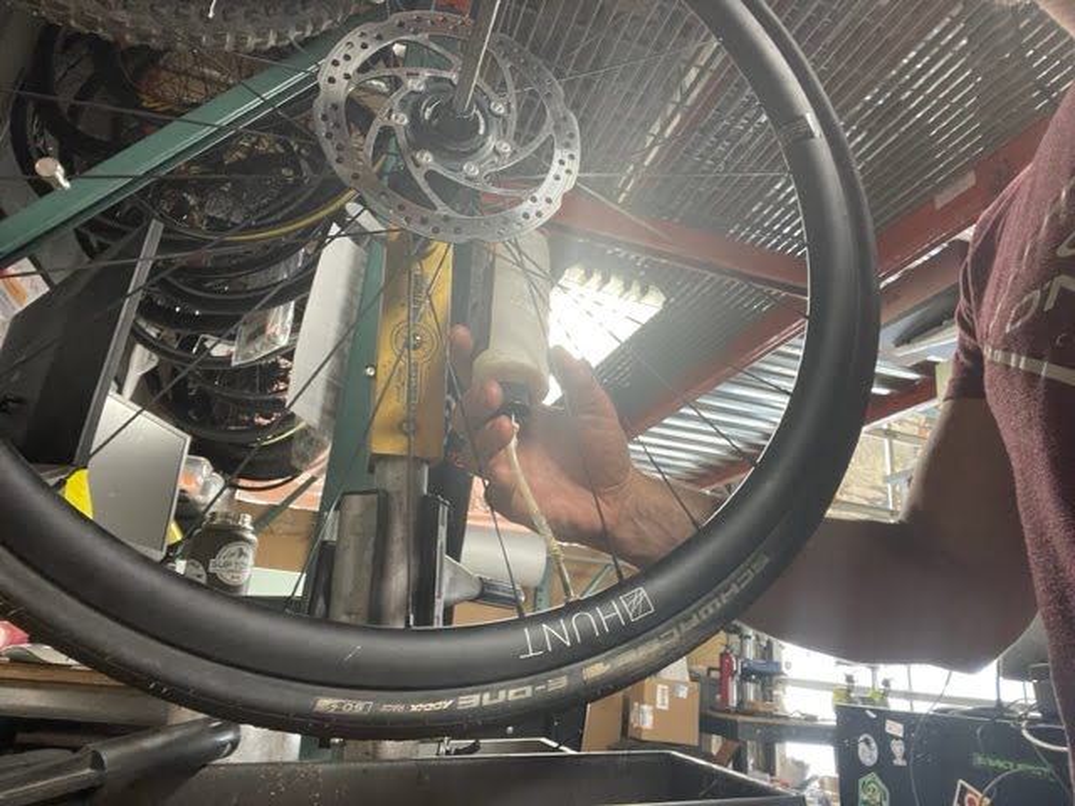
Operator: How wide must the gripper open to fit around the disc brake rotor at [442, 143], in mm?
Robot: The disc brake rotor at [442, 143]: about 170 mm.
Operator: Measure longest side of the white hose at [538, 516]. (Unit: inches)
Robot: 4.4 in, roughly.
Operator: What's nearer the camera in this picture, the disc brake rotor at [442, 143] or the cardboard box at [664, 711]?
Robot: It looks like the disc brake rotor is nearer.
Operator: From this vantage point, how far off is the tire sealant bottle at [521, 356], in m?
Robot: 0.540 m or so.
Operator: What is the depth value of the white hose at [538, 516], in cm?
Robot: The depth is 53.4 cm.
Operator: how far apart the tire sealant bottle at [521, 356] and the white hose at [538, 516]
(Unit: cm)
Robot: Best guess: 9.8 cm.
